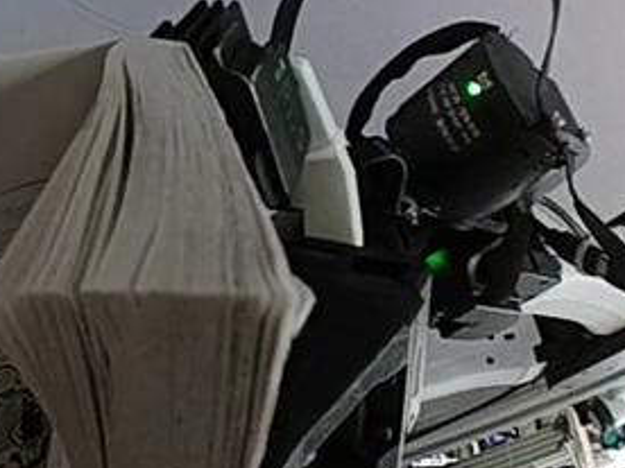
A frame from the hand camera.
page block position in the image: (150,360)
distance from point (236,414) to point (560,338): 0.502 metres
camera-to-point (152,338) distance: 0.069 metres
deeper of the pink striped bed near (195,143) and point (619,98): not in view
